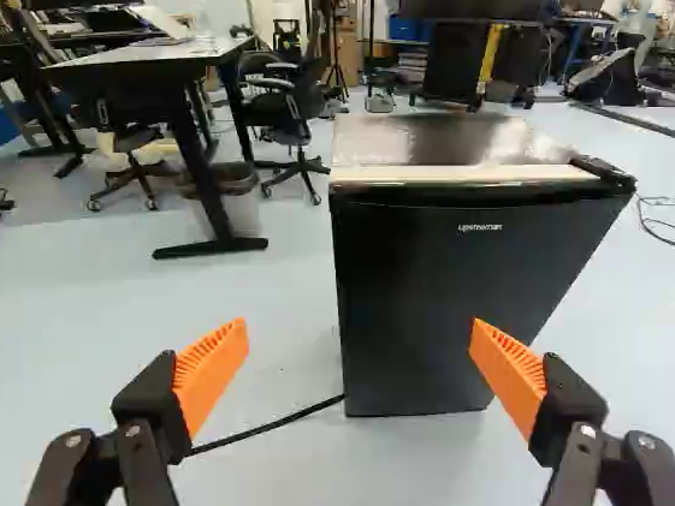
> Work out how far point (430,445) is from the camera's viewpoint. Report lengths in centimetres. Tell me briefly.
I'd estimate 81.2 centimetres.
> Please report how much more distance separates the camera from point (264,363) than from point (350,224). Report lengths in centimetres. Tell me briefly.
My estimate is 62.1 centimetres.
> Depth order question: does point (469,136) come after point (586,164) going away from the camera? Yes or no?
Yes
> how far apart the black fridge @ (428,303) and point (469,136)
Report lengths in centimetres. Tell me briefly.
roughly 34.6 centimetres
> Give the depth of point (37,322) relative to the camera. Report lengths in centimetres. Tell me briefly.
126.6 centimetres.
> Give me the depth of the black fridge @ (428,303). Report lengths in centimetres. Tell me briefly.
About 54.7 centimetres from the camera.
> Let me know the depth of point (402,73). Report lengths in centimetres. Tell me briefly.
The camera is 442.7 centimetres from point (402,73).
